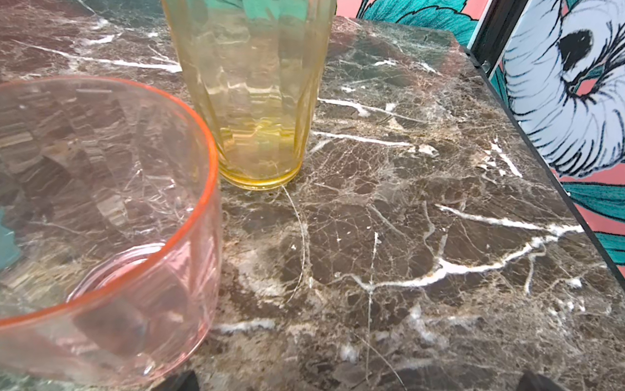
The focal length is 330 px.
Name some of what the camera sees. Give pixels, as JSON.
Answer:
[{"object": "pink glass", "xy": [58, 227]}]

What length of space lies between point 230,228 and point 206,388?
7.9 cm

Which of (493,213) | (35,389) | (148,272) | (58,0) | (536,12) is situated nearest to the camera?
(148,272)

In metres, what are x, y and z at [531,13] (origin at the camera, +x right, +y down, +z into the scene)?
(0.266, -0.206, 0.373)

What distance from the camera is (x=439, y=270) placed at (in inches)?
7.61

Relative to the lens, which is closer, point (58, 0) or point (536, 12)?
point (58, 0)

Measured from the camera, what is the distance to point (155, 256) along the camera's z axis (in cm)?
8.4

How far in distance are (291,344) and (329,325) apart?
2.1 centimetres

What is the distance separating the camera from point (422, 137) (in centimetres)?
27.2

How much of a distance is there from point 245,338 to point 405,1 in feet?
1.325

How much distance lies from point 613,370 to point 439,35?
1.192ft

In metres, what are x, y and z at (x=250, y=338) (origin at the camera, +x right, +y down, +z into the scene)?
(-0.029, 0.065, 0.162)

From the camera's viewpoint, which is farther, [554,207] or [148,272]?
[554,207]

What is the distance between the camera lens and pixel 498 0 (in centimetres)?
39.5

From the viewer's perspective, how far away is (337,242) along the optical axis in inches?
7.86

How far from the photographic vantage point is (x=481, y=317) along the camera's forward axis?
6.92 inches

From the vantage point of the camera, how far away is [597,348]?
169mm

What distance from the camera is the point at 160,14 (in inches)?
13.59
